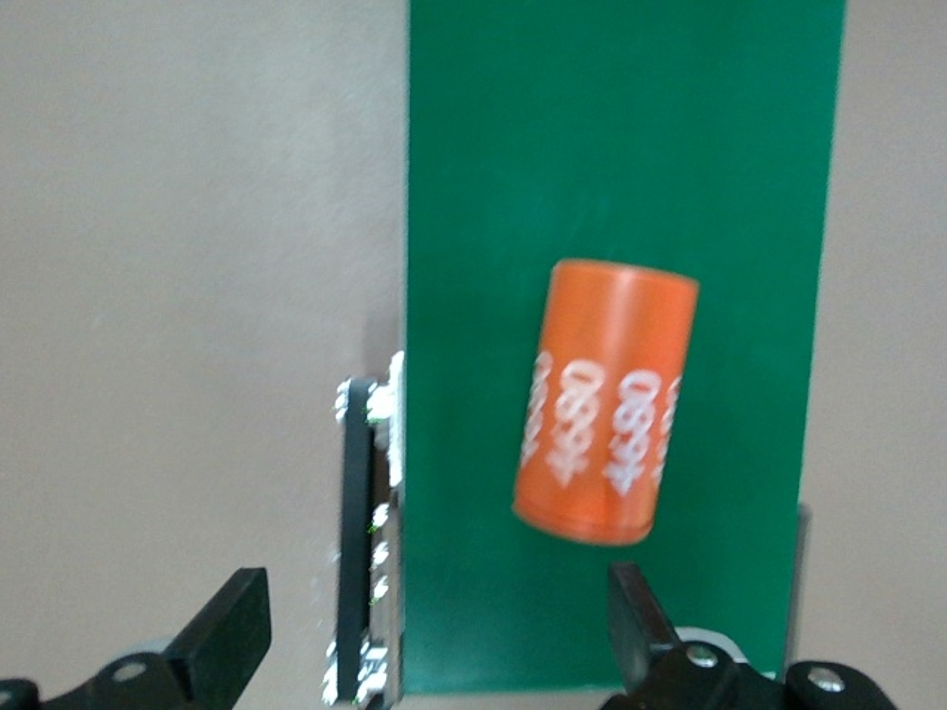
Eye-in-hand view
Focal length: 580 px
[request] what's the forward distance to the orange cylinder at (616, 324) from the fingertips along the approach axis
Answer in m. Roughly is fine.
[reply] 0.02 m
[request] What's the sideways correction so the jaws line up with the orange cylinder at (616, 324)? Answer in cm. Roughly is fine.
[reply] right 5 cm
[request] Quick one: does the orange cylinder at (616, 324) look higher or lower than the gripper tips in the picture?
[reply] higher
